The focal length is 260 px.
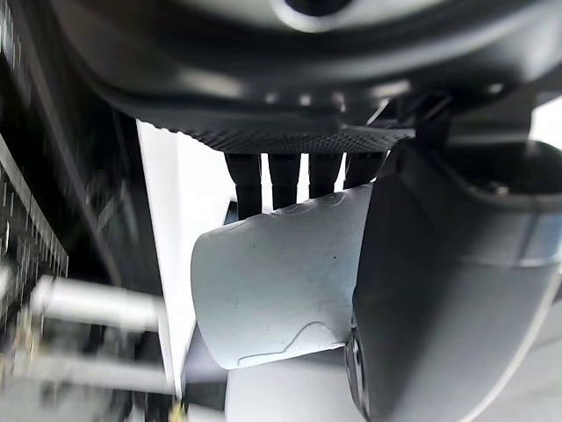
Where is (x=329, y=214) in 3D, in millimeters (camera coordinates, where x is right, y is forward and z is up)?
(13, 93, 3)

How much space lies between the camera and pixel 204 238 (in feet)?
0.336

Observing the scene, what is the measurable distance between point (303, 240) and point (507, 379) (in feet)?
0.201

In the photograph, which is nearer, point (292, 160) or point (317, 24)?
point (317, 24)

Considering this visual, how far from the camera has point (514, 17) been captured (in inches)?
1.46

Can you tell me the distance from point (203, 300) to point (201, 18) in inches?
3.21

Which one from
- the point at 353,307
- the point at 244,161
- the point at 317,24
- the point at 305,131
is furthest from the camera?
the point at 244,161

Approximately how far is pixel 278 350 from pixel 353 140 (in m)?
0.074

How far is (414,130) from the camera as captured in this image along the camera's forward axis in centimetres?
5.5

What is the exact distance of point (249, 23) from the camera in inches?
1.58

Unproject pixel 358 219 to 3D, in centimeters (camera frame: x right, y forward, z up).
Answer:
(2.2, 8.9, 0.1)

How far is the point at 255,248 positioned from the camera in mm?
94

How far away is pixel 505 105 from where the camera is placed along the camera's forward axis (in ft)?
0.148

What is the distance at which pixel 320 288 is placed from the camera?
0.088 m

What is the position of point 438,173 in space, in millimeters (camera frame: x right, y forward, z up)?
(24, 44, 8)

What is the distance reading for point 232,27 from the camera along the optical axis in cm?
4.1

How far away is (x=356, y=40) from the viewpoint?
0.041 meters

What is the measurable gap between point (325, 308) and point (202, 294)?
0.044 meters

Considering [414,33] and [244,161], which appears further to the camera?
[244,161]

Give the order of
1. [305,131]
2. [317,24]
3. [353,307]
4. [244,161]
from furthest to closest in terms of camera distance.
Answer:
[244,161]
[353,307]
[305,131]
[317,24]

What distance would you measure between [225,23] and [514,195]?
0.167 ft

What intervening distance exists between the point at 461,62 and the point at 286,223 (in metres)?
0.066
